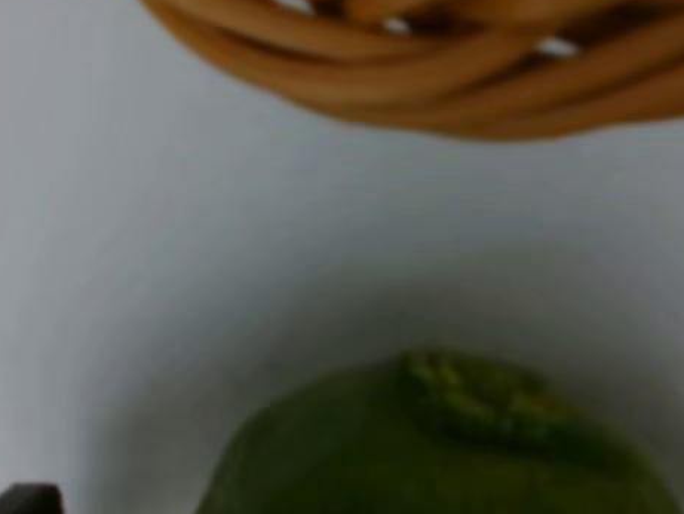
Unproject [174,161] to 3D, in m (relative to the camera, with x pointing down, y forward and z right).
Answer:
(-0.014, 0.129, -0.024)

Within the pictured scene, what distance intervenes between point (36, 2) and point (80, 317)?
0.146 feet

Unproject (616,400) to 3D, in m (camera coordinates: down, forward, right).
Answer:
(0.021, 0.130, 0.040)

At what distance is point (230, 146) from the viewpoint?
128mm

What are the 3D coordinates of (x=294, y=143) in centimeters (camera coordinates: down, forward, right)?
(-1.6, 12.8, -0.7)

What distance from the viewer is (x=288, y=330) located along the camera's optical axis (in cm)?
13.1

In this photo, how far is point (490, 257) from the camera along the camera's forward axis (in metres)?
0.128

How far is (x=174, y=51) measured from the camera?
12.8 centimetres

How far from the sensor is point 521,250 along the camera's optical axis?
0.128 m

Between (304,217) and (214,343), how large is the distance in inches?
0.90

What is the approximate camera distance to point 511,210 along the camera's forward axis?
5.02 inches

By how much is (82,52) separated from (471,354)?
7.0 centimetres

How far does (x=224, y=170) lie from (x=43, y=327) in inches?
1.39

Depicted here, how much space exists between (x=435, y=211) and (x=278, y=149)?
0.079ft

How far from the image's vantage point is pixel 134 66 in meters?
0.128

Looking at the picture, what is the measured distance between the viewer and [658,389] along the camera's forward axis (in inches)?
5.08

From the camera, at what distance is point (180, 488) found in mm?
134
